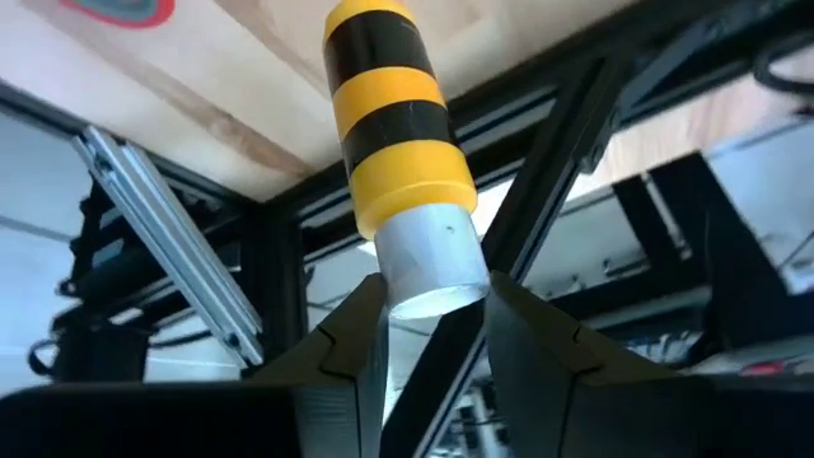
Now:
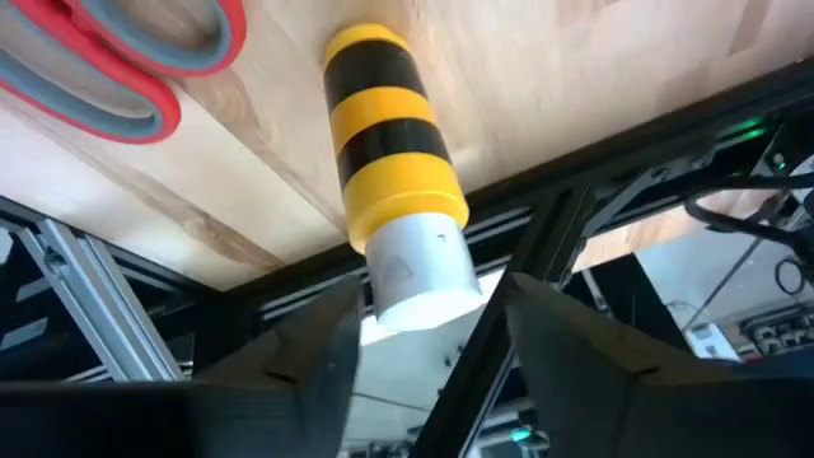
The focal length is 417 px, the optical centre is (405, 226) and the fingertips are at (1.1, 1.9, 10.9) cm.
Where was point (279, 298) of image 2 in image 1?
[312, 203]
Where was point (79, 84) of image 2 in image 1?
out of view
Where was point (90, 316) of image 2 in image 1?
[150, 229]
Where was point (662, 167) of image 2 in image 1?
[716, 16]
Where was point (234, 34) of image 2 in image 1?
out of view
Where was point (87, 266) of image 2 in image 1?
[135, 176]
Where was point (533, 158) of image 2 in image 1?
[561, 28]
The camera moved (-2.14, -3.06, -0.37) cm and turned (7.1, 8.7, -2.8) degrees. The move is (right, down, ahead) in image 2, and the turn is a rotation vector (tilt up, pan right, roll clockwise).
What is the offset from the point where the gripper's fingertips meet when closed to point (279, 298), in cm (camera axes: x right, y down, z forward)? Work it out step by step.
Match in image 1: (312, 203)
Lens distortion: small
Corrected for the turn = (312, 203) rotated by (-7.1, -8.7, 2.8) degrees = (243, 249)
Disparity in y = 249 - 298 = -49 px
Pixels from centre = 249 - 226 = 23 px
Depth = (focal length * move down - pixels from centre * move ahead) / disparity = (417 * (-3.06) - 23 * (-0.37)) / (-49) = (-1276.02 - (-8.51)) / (-49) = -1267.51 / (-49) = 25.9 cm
Right of the camera = (x - centre x) * depth / focal length = (279 - 405) * 25.9 / 417 = -7.8 cm
Down from the camera = (y - centre y) * depth / focal length = (298 - 226) * 25.9 / 417 = 4.5 cm
From the fingertips = (right, down, depth) - fingertips = (-7.8, 4.5, 25.9) - (1.1, 1.9, 10.9) = (-8.9, 2.6, 15.0) cm
If I closed now, would that point be between the fingertips? no
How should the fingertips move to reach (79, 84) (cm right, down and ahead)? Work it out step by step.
Match in image 1: out of view, so can't triangulate
Depth by eye: about 13.7 cm
Right of the camera: about -10.9 cm
Down from the camera: about -4.7 cm
From the fingertips = (right, down, depth) - fingertips = (-10.9, -4.7, 13.7) - (1.1, 1.9, 10.9) = (-12.0, -6.6, 2.8) cm
If I closed now, would that point be between the fingertips? no
